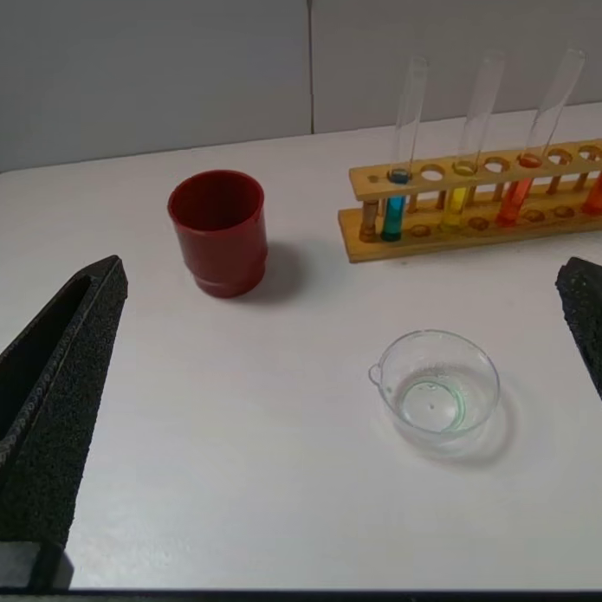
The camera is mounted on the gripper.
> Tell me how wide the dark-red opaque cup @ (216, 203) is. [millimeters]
70 mm
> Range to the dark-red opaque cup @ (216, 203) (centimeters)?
51.5 cm
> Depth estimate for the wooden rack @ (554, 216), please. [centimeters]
54.5 cm
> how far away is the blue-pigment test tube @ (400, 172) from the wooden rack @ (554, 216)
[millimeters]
179 mm
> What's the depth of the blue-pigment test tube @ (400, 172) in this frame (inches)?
18.8 in
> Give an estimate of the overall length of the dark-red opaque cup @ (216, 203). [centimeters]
11.2 cm
